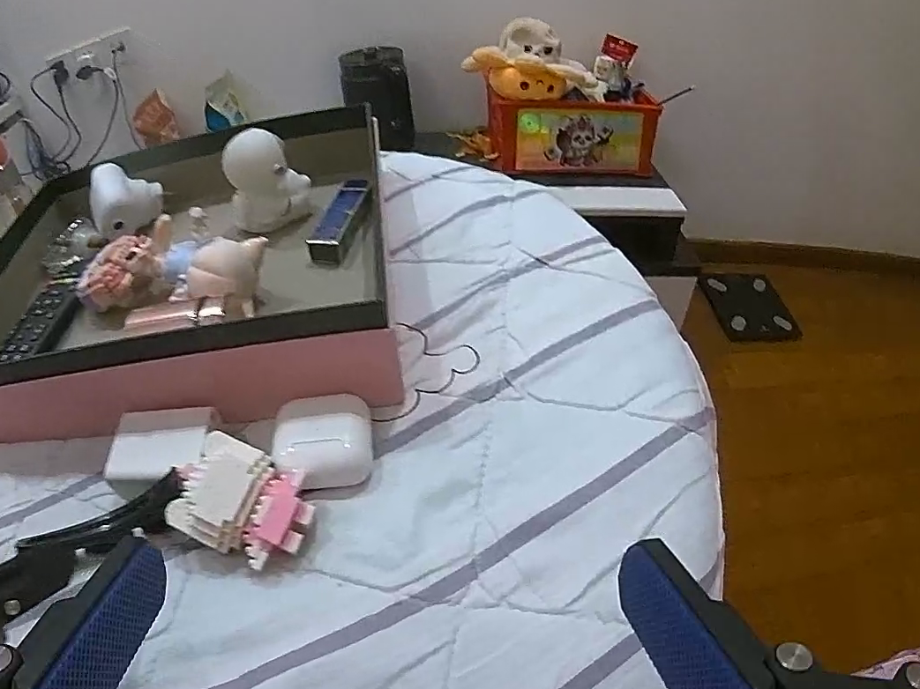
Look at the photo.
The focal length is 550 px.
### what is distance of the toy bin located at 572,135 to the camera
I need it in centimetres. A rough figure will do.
90

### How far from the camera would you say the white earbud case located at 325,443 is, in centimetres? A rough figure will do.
22

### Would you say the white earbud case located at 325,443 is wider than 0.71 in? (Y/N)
Y

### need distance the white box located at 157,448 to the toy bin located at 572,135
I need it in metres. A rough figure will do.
0.95

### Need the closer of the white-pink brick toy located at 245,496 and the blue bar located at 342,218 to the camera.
white-pink brick toy

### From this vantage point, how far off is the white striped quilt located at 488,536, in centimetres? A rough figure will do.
20

